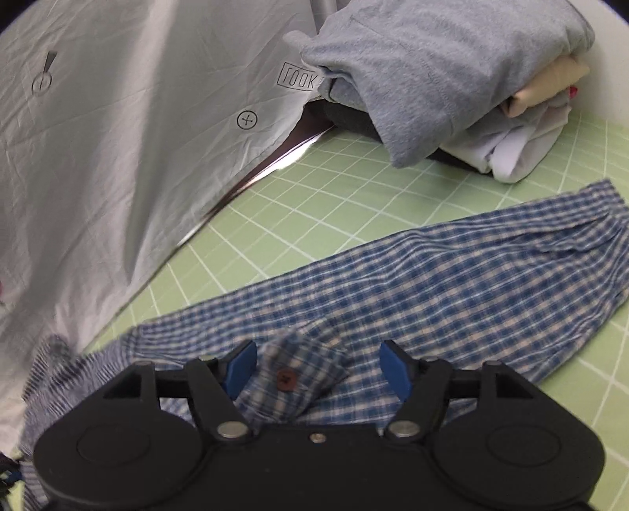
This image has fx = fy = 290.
Please tell me whether the spot at pixel <240, 262> or the spot at pixel <566, 286> is farther from the camera. Reply in plain English. That's the spot at pixel <240, 262>.
Please tell me whether the spot at pixel <342, 362> or the spot at pixel <266, 186> is farther from the camera. Reply in plain English. That's the spot at pixel <266, 186>.
What's the depth of the spot at pixel <362, 386> in this frame? I need it in cm. Reply in plain English. 16.4 cm from the camera.
Guess how far the spot at pixel <442, 263> is from the lens. I need it in cm. Reply in plain English. 18.4 cm.
For the log: distance between the spot at pixel <240, 262> and the spot at pixel <411, 129>? I need it in cm. Reply in plain English. It's about 20.8 cm.
Estimate the distance that separates the spot at pixel <342, 362> and the spot at pixel <442, 263>. I need it in cm. Reply in plain English. My estimate is 9.2 cm.
